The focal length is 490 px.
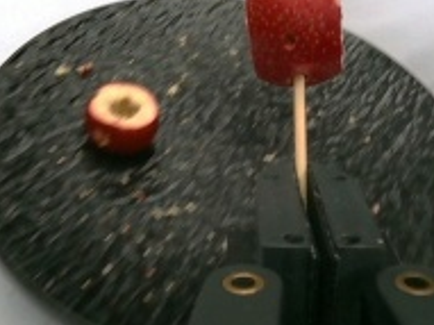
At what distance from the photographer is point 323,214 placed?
0.085m

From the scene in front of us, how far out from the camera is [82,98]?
0.221 m

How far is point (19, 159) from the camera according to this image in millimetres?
188

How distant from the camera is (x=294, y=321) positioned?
7.8 centimetres

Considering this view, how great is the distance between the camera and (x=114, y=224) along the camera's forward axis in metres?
0.180

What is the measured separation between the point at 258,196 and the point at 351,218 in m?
0.019

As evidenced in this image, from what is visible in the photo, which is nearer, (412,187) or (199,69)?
(412,187)

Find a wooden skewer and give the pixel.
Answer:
(298, 137)

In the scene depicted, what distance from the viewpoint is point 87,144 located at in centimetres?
20.5

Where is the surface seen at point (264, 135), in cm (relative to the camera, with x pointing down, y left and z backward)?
(-1.2, -2.2, -22.7)

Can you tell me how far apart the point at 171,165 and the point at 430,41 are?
21.4 centimetres

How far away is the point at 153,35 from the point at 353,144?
11.5 centimetres

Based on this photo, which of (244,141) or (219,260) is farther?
(244,141)

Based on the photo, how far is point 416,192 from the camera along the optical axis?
0.204 metres

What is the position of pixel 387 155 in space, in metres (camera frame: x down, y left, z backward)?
(-0.003, -0.078, -0.221)

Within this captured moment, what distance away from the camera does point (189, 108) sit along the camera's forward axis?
9.16 inches

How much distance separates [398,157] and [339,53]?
0.135 meters

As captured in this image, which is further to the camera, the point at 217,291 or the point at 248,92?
the point at 248,92
